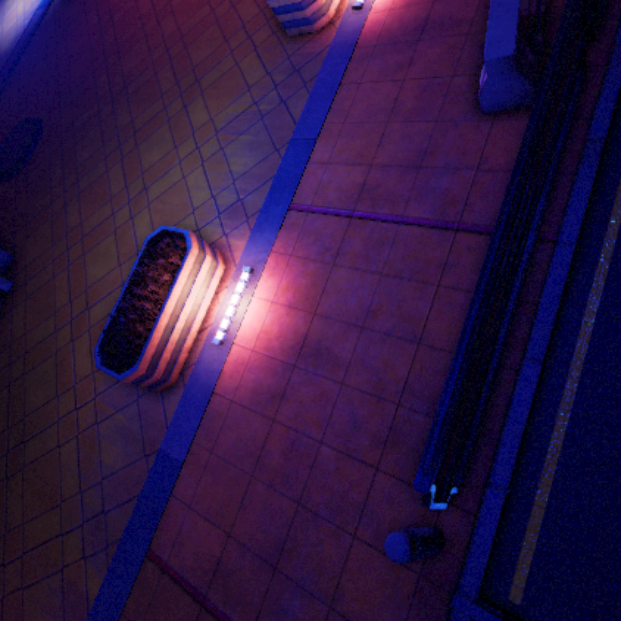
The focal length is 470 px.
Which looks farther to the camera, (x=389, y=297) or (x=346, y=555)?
(x=389, y=297)

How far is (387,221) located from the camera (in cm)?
601

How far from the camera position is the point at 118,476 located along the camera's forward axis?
6697 millimetres

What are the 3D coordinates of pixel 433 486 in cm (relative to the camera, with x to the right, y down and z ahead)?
(93, 135, 382)

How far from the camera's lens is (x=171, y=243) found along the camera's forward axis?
261 inches

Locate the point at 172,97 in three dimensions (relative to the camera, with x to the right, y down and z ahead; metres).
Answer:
(-2.87, -4.42, 9.31)

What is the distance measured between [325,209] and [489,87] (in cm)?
243

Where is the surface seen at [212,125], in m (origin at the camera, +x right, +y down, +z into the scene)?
(-1.82, -3.42, 8.37)

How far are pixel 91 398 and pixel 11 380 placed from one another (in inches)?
98.6

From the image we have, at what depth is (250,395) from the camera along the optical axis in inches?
241

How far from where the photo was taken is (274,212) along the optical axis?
6.93 meters

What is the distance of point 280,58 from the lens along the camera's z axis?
319 inches

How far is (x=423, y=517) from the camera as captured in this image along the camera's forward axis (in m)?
4.77

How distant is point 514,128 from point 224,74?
565 centimetres

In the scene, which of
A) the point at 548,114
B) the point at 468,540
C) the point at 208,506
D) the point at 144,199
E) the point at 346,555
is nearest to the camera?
the point at 548,114

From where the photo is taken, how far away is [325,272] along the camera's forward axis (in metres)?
6.19

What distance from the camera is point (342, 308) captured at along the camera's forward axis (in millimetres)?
5911

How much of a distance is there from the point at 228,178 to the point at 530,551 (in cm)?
632

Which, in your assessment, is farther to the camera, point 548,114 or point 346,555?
point 346,555

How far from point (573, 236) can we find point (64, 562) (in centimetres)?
771

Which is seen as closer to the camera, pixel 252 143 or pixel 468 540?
pixel 468 540

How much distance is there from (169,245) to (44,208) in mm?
5704

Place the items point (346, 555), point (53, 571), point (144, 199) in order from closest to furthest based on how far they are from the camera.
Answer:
point (346, 555) → point (53, 571) → point (144, 199)
